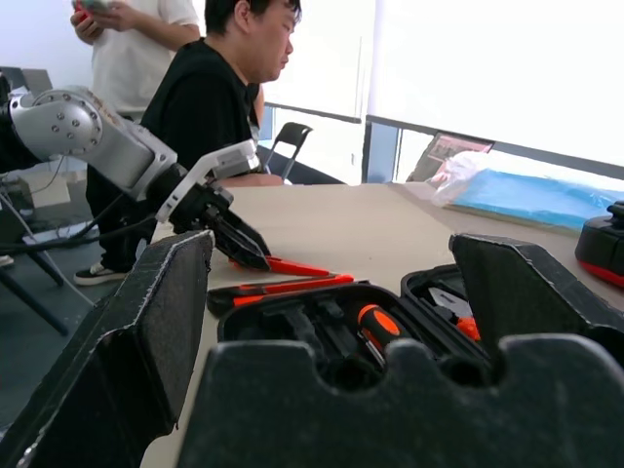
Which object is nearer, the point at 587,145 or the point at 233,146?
the point at 233,146

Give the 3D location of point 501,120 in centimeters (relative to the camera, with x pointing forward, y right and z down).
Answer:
(100.0, 50.6, -28.9)

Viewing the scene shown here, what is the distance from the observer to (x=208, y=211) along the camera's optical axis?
0.375 meters

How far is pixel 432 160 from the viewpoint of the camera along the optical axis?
42.27 inches

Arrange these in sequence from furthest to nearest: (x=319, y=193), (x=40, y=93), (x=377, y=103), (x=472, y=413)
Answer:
(x=377, y=103) → (x=319, y=193) → (x=40, y=93) → (x=472, y=413)

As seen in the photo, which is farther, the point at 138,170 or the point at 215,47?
the point at 215,47

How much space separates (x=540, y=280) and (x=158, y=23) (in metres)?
1.408

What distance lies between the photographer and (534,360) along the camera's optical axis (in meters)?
0.049

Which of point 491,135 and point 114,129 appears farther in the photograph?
point 491,135

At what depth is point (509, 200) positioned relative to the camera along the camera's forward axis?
598mm

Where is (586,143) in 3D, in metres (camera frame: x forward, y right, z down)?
(0.814, 0.594, -0.186)

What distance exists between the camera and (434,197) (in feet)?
2.081

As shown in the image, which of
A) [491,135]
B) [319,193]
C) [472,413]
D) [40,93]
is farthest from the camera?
[491,135]

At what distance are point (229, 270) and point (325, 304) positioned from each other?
0.419ft

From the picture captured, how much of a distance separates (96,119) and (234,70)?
632 mm

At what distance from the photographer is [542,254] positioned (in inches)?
2.84

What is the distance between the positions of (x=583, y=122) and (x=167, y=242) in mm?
994

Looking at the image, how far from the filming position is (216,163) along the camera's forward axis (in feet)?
1.190

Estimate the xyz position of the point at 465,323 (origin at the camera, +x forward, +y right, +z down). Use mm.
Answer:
(277, 114, 66)

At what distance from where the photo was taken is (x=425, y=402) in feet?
0.145

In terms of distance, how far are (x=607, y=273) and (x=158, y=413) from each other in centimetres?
46.0

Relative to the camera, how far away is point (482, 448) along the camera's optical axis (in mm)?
39

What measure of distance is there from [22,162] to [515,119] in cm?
101.9
